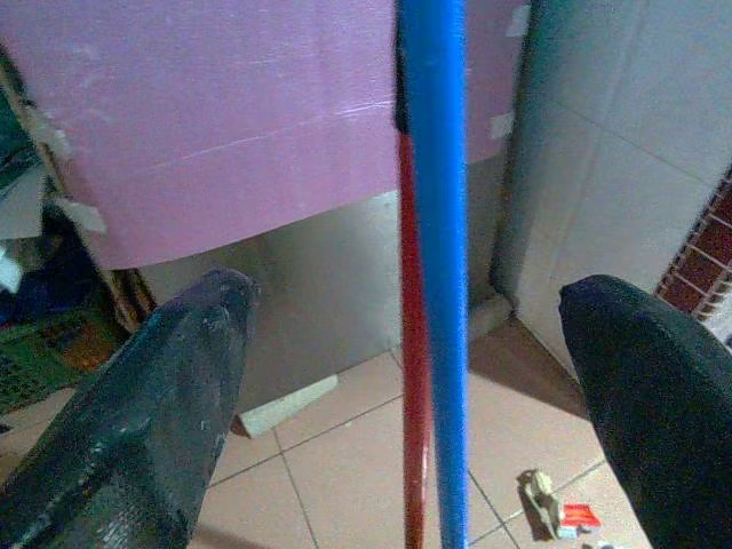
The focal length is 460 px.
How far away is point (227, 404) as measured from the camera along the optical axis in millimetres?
83

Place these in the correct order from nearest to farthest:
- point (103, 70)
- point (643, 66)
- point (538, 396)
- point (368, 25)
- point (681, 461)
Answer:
1. point (681, 461)
2. point (103, 70)
3. point (368, 25)
4. point (643, 66)
5. point (538, 396)

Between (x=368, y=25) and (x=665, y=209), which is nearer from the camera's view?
(x=368, y=25)

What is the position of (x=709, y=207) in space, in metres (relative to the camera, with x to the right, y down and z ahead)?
(0.424, -0.073, 0.571)

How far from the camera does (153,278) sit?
58.6 cm

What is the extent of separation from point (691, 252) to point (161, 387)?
2.344 feet

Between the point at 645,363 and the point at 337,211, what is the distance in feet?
1.950

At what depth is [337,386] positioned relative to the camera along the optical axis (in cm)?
97.9

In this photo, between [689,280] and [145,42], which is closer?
[145,42]

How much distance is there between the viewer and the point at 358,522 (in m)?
0.803

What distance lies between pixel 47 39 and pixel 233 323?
44.1 centimetres

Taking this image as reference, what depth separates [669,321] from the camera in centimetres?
7.3

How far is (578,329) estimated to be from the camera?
9.4 centimetres

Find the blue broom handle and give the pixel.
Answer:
(434, 262)

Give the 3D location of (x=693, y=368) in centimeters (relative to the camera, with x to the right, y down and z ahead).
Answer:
(4.6, 1.4, 6.4)

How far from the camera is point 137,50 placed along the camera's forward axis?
423 mm

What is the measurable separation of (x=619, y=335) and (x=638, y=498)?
26mm

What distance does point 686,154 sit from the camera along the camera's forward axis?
578 mm
